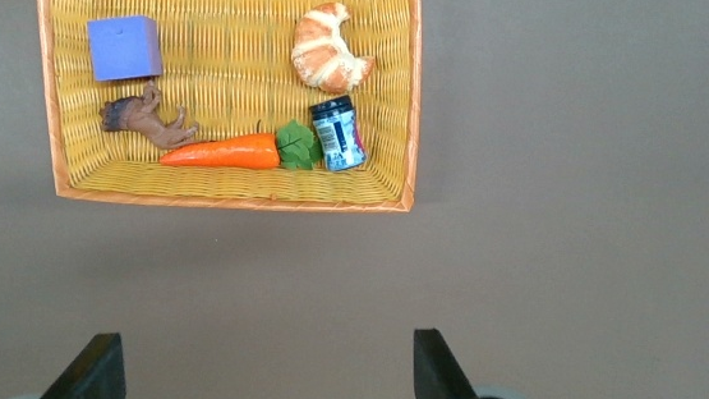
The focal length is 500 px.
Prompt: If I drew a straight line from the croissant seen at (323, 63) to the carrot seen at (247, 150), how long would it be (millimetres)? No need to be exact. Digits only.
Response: 129

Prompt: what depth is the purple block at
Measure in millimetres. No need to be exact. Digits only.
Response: 514

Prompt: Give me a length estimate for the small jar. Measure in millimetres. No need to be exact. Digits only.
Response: 76

